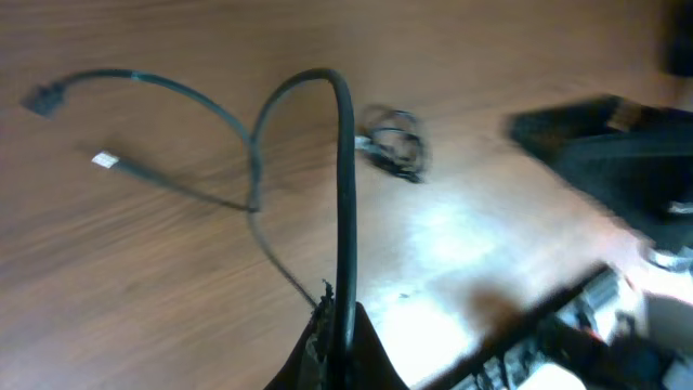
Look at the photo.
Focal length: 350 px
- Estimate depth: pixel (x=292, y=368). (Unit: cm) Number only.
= 6.2
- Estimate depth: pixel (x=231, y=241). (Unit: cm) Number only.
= 32.7
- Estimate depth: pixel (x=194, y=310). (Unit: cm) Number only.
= 31.9
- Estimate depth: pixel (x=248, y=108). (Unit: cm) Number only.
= 32.1
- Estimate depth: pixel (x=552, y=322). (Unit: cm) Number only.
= 52.1
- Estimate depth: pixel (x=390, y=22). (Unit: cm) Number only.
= 37.7
